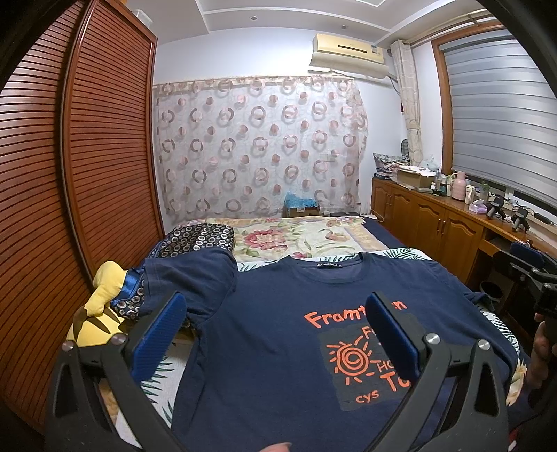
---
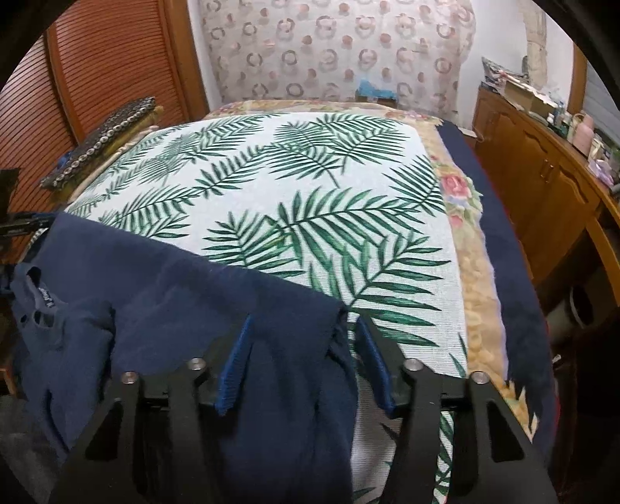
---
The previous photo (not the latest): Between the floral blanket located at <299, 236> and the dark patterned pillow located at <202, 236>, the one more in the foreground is the dark patterned pillow.
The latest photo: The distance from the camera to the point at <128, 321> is 12.0 centimetres.
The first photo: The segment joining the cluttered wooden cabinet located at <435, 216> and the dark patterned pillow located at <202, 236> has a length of 167.2 centimetres.
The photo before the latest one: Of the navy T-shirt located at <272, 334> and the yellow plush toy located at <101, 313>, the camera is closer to the navy T-shirt.
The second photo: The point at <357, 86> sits 158.5 centimetres from the camera.
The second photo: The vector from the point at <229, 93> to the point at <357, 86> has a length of 121.7 centimetres.
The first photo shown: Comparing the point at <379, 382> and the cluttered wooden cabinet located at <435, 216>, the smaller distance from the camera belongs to the point at <379, 382>.
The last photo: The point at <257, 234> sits 17.5 centimetres from the camera.
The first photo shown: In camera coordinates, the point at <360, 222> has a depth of 153.6 centimetres.
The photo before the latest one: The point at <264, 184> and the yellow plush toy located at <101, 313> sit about 196.0 centimetres from each other.
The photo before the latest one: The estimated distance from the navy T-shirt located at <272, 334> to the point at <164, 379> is 17.5 centimetres.
